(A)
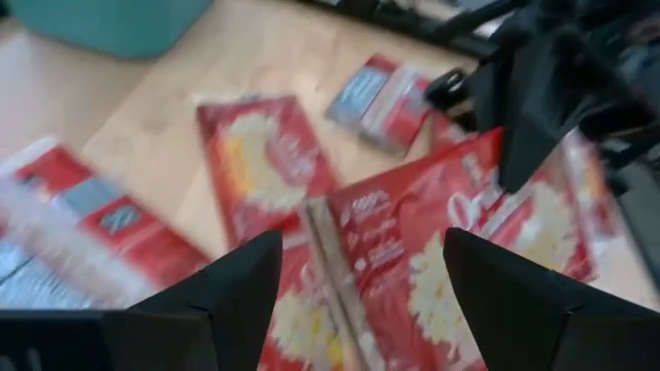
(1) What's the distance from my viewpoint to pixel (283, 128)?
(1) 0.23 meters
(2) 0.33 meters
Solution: 2
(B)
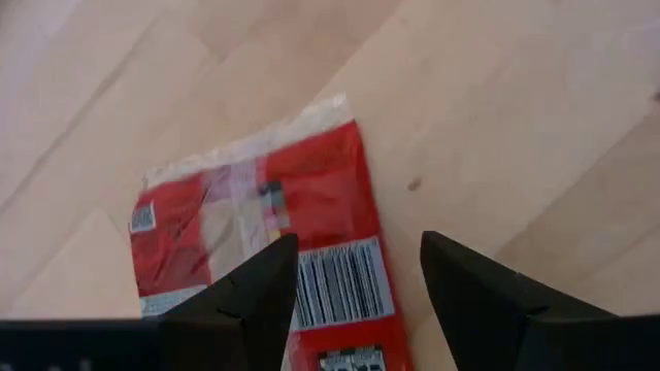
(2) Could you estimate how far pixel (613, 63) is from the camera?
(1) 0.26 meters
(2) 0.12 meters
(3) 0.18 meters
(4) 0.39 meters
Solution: 2
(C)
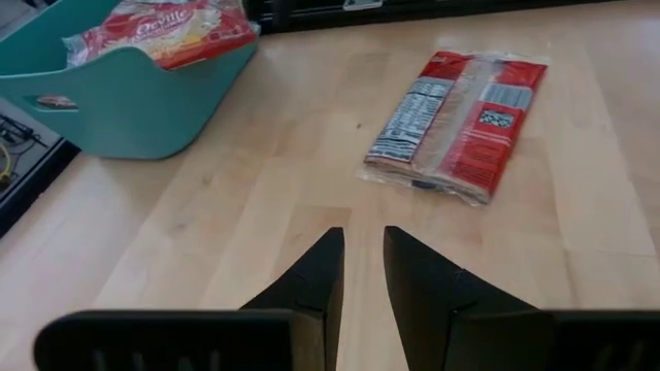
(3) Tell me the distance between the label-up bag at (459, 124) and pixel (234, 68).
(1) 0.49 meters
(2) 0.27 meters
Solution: 2
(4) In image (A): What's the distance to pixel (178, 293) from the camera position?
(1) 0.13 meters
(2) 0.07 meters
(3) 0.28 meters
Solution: 2
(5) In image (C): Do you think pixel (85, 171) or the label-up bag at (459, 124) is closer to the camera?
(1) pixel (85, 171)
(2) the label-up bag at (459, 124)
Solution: 2
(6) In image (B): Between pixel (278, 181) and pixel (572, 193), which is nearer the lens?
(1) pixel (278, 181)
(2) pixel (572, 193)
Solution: 2
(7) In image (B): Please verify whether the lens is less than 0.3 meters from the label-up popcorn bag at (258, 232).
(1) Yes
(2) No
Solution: 1
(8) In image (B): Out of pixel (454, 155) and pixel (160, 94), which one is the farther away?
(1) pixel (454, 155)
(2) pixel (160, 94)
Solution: 2
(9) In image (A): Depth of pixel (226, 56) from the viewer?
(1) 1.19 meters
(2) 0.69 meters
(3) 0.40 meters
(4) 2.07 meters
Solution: 3
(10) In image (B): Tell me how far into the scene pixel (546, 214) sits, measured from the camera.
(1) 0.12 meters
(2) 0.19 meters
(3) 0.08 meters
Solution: 1
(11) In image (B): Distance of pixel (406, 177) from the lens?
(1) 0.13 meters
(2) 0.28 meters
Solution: 1
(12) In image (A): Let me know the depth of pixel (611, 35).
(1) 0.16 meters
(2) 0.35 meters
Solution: 1
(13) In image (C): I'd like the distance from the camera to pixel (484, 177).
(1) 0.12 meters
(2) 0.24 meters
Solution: 2
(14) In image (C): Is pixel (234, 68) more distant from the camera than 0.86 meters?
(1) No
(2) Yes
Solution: 1
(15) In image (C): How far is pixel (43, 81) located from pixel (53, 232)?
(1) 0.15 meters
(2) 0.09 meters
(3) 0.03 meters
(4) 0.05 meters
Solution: 1
